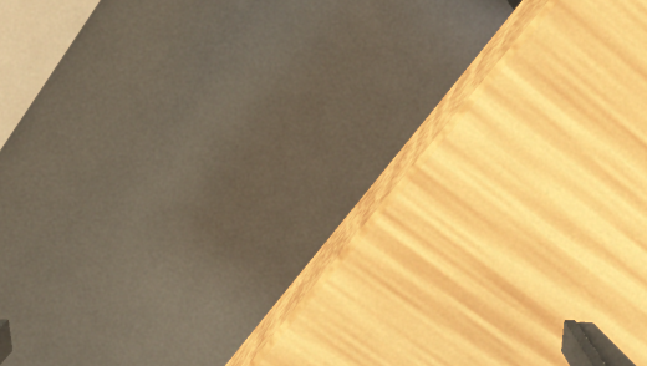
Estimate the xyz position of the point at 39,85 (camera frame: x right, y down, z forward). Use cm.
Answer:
(-43.9, -15.1, 106.3)

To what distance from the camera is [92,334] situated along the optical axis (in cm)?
120.9

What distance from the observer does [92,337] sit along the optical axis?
3.974ft

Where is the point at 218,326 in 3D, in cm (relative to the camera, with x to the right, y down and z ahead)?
(-18.2, 25.0, 120.2)

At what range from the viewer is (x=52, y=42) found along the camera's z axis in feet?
3.215

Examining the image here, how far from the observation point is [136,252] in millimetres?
1164

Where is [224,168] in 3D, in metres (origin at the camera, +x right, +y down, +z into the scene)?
(-0.161, -0.024, 1.120)

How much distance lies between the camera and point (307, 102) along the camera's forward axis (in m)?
1.087

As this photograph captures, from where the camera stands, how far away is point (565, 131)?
0.203 m

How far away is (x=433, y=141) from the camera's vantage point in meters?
0.206

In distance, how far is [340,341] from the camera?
0.224 m

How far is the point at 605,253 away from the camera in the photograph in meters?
0.214
